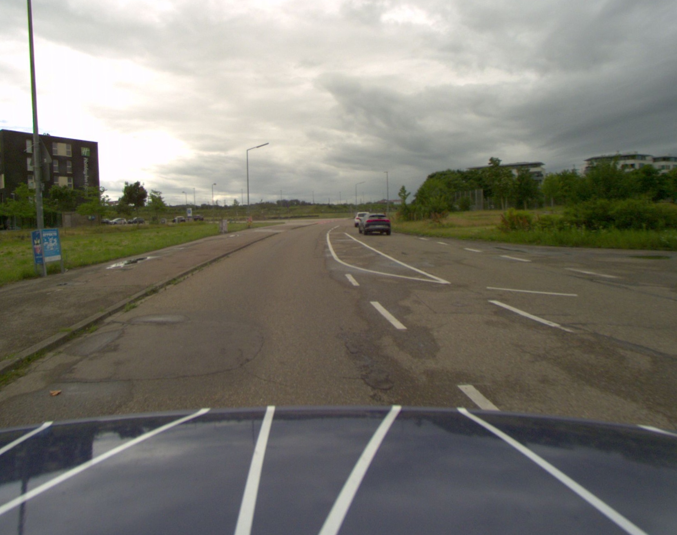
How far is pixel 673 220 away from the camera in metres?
17.7

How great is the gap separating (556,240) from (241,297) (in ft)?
52.9

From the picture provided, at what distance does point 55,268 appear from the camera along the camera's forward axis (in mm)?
9285

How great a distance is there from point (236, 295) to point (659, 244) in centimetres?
1676

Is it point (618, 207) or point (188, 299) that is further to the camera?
point (618, 207)

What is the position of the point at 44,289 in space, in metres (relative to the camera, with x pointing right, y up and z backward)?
(-6.87, -0.57, -7.70)

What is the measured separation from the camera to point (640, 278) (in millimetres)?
10333

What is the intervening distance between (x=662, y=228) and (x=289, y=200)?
5198 cm

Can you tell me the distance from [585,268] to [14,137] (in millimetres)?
72565

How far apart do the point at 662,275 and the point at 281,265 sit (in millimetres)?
9683

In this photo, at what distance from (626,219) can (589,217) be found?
1275mm

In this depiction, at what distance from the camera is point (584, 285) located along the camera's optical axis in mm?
9531

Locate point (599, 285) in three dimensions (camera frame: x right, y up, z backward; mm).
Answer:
(5586, -303, -9544)

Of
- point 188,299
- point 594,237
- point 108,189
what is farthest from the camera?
point 108,189

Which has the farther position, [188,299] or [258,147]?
[258,147]

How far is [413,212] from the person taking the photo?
37253 millimetres

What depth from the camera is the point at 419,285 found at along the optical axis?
9.08 metres

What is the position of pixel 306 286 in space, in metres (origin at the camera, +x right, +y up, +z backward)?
(-0.84, -0.42, -8.87)

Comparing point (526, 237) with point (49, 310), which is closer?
point (49, 310)

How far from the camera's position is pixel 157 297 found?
740 centimetres

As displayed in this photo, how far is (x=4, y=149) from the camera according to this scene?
159 ft

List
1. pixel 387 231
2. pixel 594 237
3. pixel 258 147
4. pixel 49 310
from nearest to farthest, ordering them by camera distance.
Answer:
pixel 49 310 → pixel 594 237 → pixel 387 231 → pixel 258 147

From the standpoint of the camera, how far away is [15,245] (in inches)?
786
